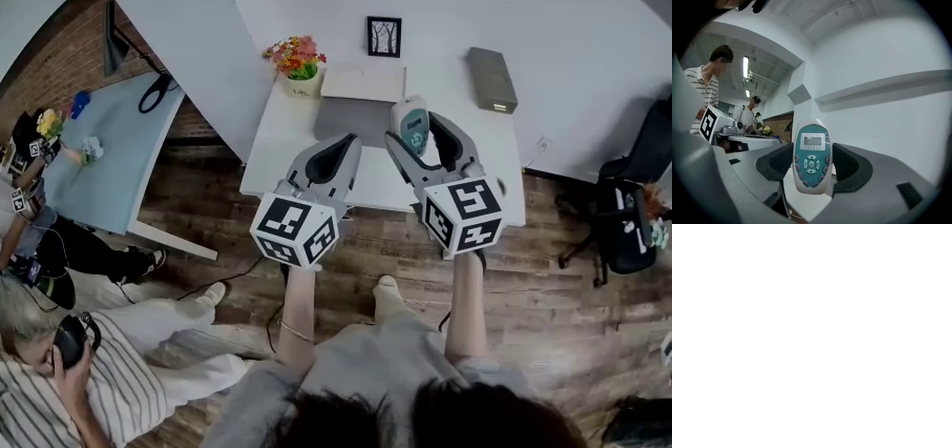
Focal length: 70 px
- distance camera to pixel <780, 53> (cm): 78.1
- the remote located at <811, 157> range from camera (cm): 7.7
- range to pixel <763, 90> (cm): 343.8
- spatial distance the remote located at <811, 157> to pixel <851, 118> (cm): 66.9
- direct distance pixel <817, 91>–pixel <780, 53> (cm): 86.1
- closest to lens, pixel <804, 129> or pixel <781, 99>: pixel <804, 129>
